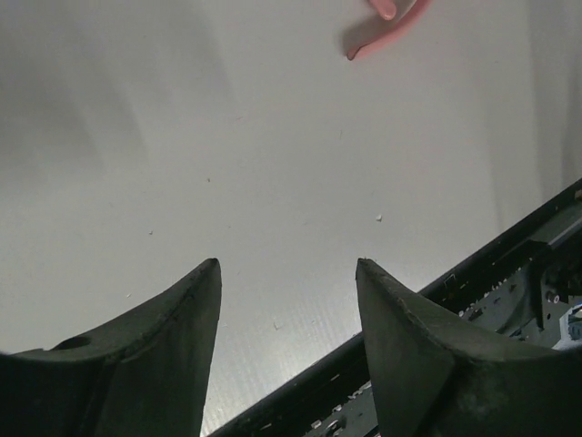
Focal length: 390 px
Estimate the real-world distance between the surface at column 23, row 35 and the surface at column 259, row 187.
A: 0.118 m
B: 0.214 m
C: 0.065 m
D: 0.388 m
A
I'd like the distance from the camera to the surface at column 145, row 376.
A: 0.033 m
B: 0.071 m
B
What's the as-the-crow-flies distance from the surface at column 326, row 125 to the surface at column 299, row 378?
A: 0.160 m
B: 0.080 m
A
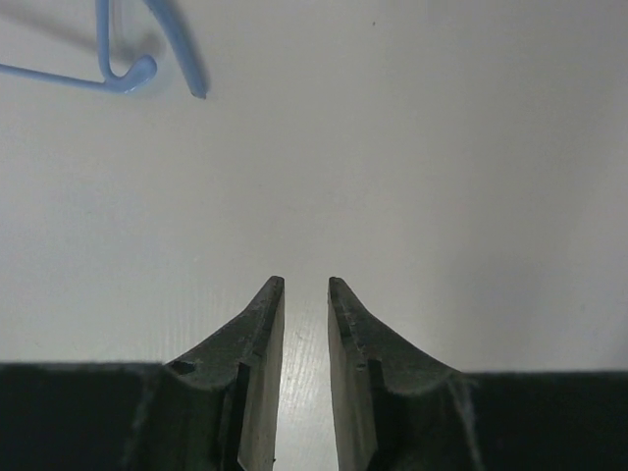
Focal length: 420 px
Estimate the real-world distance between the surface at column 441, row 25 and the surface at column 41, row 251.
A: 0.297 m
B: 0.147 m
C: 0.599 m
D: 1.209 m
A
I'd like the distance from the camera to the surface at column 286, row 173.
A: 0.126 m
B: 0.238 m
B
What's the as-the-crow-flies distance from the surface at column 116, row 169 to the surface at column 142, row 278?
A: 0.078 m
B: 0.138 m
A
